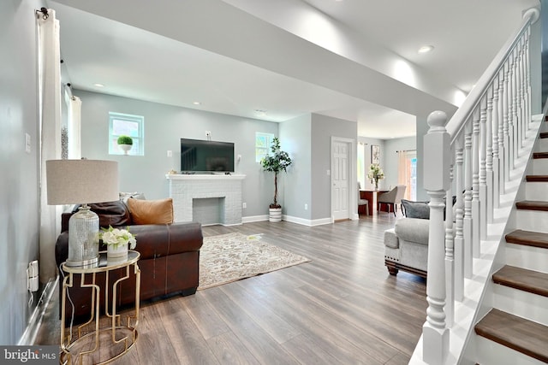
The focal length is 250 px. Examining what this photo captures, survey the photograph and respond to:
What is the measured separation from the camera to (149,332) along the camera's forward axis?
1.71 metres

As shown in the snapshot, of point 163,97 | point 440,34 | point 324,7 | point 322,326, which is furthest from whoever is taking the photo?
point 163,97

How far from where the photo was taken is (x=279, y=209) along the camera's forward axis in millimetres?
6180

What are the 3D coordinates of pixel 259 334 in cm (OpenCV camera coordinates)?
(-10, 103, 169)

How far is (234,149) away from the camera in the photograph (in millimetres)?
5875

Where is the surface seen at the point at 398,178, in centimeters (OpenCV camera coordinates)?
(456, -16, 920)

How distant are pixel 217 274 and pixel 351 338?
5.15 ft

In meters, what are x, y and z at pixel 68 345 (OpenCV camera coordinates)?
(-1.27, 1.01, 1.55)

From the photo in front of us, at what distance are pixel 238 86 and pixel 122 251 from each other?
3140mm

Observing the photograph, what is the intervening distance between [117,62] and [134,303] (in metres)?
2.90

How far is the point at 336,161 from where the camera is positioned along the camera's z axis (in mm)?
6246

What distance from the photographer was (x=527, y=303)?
3.62 feet

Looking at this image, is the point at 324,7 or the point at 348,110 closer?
the point at 324,7

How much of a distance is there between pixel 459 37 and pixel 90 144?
5.49 metres

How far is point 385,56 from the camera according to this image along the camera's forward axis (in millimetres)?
2855

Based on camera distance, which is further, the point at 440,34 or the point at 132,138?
the point at 132,138

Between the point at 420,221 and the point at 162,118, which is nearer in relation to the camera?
the point at 420,221

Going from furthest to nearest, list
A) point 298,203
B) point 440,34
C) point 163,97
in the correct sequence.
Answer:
1. point 298,203
2. point 163,97
3. point 440,34

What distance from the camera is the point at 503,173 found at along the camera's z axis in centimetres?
153

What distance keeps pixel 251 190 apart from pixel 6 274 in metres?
5.01

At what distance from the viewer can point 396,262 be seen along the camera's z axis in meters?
2.65

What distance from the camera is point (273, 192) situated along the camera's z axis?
6.51m

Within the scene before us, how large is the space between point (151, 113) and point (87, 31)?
2459mm
